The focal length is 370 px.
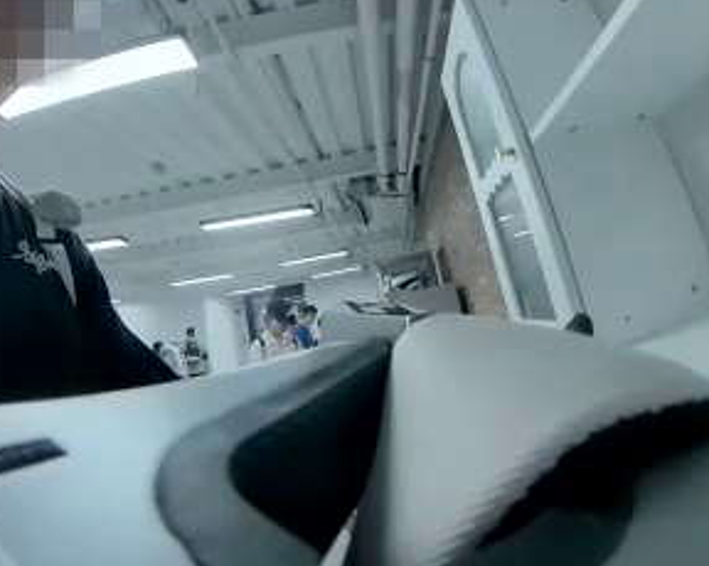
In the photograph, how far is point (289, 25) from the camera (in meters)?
1.507

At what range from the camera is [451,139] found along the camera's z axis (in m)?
2.057

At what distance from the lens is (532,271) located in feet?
1.880

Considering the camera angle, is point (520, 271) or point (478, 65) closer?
point (478, 65)

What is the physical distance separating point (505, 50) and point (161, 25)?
1.814 m

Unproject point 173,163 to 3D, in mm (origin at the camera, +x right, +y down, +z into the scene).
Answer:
(-1618, -960, 3058)

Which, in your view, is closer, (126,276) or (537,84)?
(537,84)

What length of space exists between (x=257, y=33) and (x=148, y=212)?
2.651 meters

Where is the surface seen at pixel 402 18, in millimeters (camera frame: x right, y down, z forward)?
(173, -1063, 1244)

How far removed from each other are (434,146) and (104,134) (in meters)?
2.529

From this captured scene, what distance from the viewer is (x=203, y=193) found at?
3.538 meters

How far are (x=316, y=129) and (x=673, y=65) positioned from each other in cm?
283.3

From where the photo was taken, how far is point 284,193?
362.6 cm

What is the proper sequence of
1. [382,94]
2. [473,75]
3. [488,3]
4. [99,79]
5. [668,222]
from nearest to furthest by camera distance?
[668,222] < [488,3] < [473,75] < [99,79] < [382,94]

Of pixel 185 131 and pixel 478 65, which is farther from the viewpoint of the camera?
pixel 185 131

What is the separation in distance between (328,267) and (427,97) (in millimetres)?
2699

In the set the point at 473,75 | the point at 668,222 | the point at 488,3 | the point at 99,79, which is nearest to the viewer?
the point at 668,222

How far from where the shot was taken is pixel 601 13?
0.451 meters

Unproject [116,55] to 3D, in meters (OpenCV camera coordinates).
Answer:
(-1.012, -0.841, 1.221)

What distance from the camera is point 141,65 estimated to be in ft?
4.301

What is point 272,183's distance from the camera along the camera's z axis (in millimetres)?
3492

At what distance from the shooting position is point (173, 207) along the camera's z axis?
140.05 inches

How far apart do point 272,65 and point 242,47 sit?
474 mm
